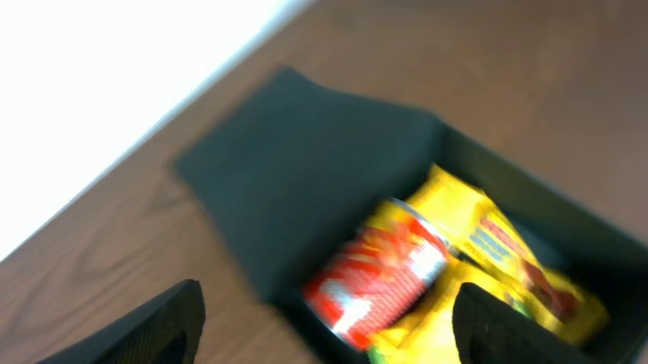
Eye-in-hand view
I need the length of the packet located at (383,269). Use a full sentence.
Based on the photo, the length of the packet located at (383,269) is estimated at 0.100 m.

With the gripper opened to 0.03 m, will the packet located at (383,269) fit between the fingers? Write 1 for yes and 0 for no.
0

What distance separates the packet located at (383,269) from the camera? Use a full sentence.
Relative to the camera, the packet located at (383,269) sits at a depth of 0.231 m.

